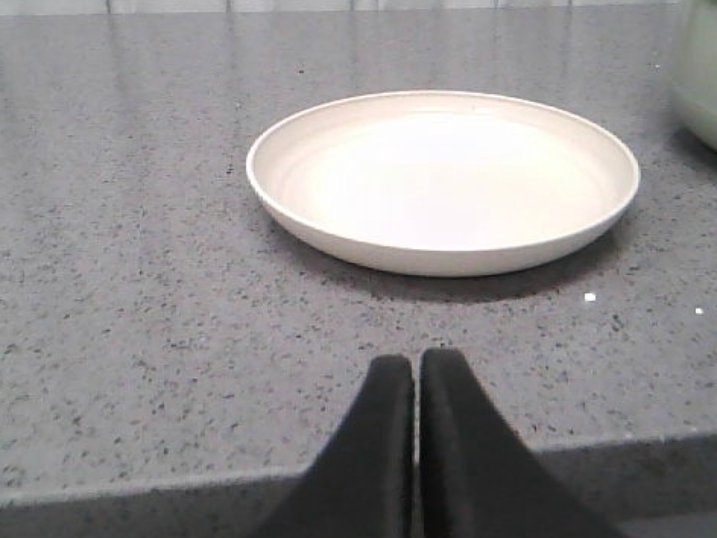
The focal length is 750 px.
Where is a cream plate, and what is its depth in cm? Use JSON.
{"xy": [413, 183], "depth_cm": 40.1}
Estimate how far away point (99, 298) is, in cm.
31.7
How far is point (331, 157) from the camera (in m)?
0.421
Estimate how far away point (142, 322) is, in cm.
30.3
